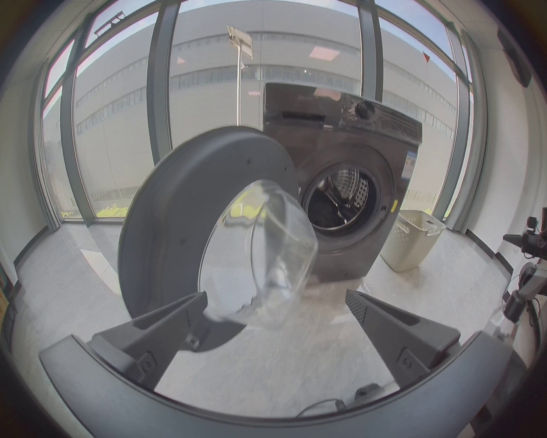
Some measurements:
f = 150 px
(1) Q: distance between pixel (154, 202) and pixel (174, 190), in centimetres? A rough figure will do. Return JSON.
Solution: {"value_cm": 2}
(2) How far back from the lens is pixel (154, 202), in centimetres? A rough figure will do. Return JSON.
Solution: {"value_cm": 11}
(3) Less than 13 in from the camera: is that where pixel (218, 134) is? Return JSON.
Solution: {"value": true}
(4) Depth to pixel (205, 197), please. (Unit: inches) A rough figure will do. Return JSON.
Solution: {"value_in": 6}
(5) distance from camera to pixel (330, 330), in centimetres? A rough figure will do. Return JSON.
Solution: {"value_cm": 52}
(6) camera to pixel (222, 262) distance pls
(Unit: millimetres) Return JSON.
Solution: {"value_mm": 181}
